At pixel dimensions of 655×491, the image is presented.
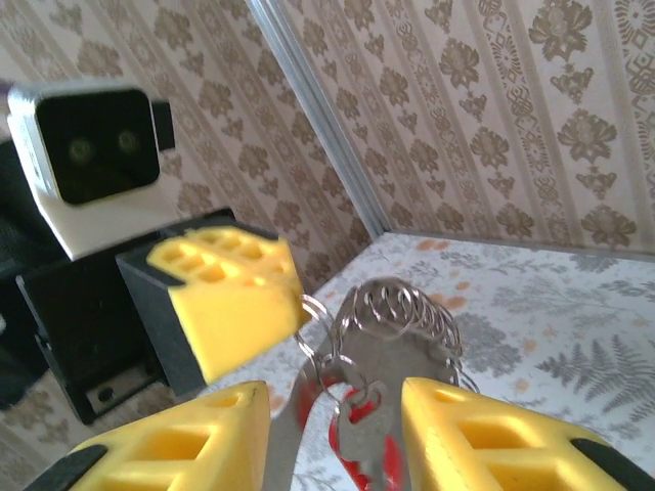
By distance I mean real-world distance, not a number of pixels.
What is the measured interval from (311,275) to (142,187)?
746mm

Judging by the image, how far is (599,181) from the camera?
51.5 centimetres

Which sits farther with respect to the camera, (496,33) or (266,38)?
(266,38)

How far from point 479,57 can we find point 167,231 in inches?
20.39

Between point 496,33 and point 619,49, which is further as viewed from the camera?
point 496,33

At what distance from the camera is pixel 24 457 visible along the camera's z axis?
65.6cm

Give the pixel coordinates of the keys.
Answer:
(381, 462)

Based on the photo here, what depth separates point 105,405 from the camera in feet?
0.53

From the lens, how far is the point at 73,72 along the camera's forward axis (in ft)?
2.10

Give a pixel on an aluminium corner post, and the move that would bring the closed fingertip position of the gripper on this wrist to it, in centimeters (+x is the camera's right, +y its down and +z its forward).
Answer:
(317, 113), offset (-2.8, -31.7, 75.8)

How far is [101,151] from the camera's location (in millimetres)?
151

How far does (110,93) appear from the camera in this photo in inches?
5.84

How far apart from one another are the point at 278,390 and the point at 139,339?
504 mm

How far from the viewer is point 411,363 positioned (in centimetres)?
14.3

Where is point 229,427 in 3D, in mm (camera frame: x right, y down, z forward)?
(-17, 31, 68)

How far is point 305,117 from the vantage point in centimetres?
86.0

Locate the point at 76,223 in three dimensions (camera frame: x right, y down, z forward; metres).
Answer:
(-0.104, -0.009, 0.162)

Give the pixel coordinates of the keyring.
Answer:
(401, 304)

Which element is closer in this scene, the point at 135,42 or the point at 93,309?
the point at 93,309

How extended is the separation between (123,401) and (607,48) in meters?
0.54
